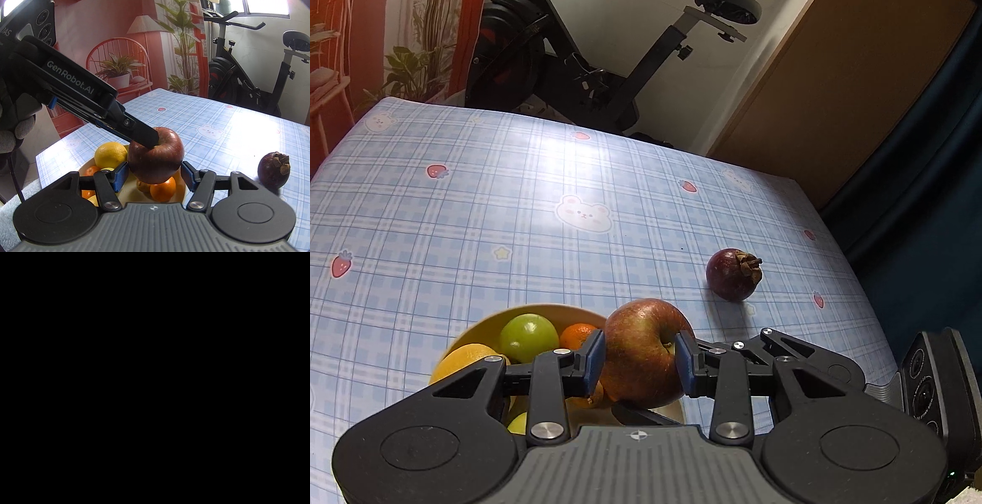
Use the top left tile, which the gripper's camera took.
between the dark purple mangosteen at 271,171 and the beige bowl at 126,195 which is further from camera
The beige bowl.
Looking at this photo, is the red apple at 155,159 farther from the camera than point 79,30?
No.
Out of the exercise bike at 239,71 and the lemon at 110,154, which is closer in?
The lemon.
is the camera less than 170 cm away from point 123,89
Yes.
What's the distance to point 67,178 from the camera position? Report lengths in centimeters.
7.5 cm.
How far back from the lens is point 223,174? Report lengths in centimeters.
21.0 cm.
